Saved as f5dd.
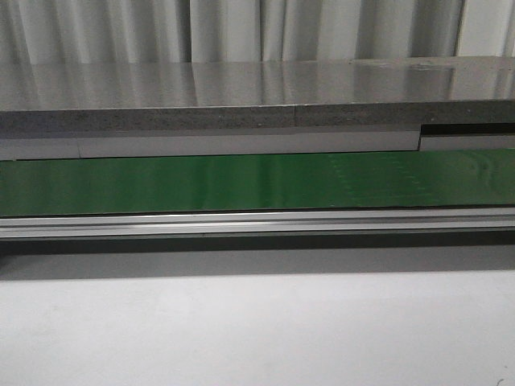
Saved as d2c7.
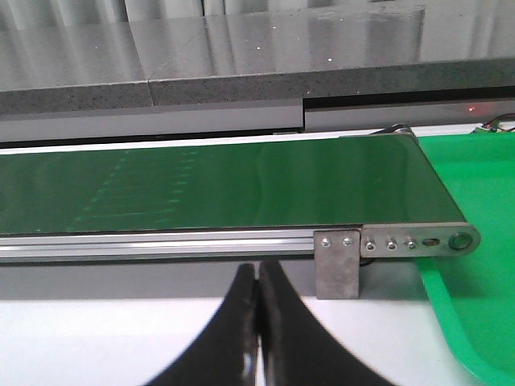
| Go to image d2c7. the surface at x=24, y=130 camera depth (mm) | 615 |
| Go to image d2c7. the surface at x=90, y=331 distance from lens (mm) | 320 |
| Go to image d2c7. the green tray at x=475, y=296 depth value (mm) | 299 |
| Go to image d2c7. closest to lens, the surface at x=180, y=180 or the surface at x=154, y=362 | surface at x=154, y=362 |
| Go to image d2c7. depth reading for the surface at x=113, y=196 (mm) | 353 |
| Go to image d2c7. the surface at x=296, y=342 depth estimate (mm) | 74 |
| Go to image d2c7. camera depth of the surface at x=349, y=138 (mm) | 404 |
